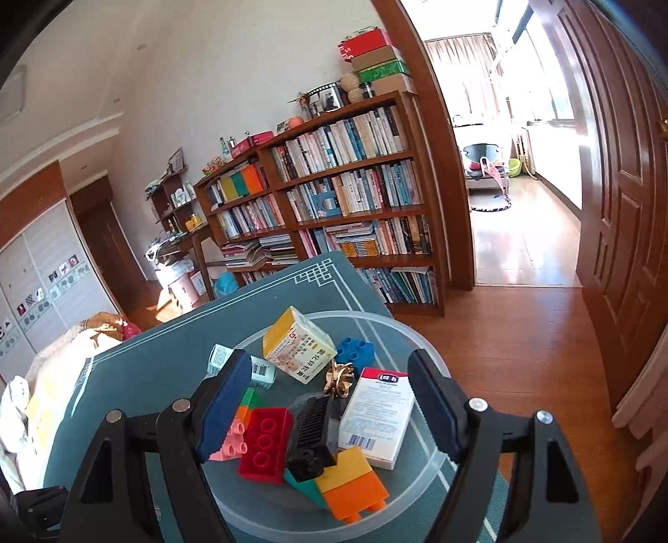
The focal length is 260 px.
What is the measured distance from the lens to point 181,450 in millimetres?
51

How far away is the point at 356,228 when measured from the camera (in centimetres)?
131.3

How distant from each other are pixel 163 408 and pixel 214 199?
72.85 inches

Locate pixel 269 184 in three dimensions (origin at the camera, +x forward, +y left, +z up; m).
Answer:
(1.452, 0.366, 0.615)

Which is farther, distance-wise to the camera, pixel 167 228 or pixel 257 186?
pixel 167 228

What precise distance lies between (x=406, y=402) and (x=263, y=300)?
320mm

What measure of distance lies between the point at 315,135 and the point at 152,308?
10.972 feet

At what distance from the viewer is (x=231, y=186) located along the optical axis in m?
1.62

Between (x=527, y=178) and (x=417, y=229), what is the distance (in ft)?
11.49

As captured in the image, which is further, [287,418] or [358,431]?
[287,418]

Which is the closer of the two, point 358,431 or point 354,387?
point 358,431

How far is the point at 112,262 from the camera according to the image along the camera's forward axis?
3382mm

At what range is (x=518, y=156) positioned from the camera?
9.387ft

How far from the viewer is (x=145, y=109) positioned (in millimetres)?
1776

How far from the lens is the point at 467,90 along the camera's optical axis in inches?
109.68

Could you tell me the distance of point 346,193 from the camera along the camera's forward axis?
122.4 cm

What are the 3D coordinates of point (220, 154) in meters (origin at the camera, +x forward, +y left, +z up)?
(1.647, 0.825, 0.997)

